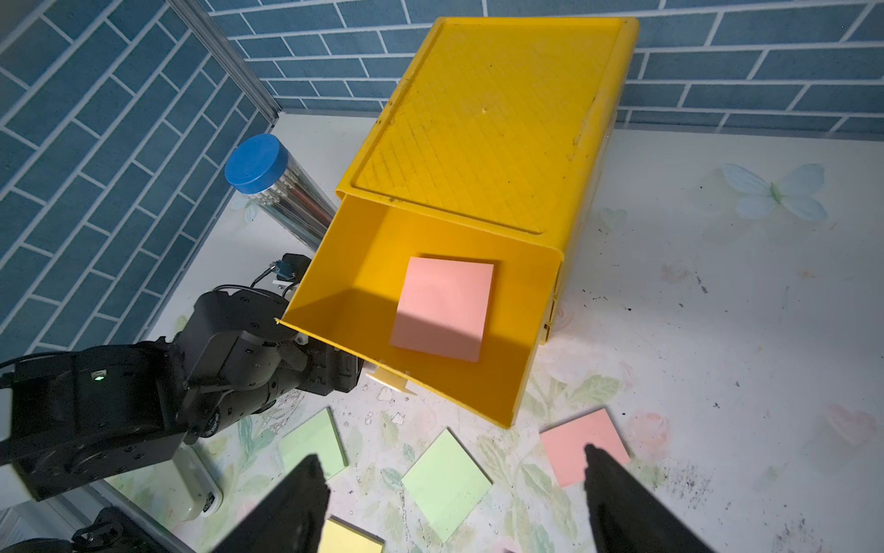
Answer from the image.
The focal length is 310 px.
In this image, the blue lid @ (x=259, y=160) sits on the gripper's left.
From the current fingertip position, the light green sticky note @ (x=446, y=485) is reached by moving 6 millimeters to the left, 261 millimeters down and 163 millimeters forward.
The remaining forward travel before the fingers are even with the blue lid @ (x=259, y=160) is 287 millimeters.
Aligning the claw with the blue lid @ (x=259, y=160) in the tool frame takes 207 millimeters to the left and 53 millimeters up.
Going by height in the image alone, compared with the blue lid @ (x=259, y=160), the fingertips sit lower.
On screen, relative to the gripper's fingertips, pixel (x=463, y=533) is lower.
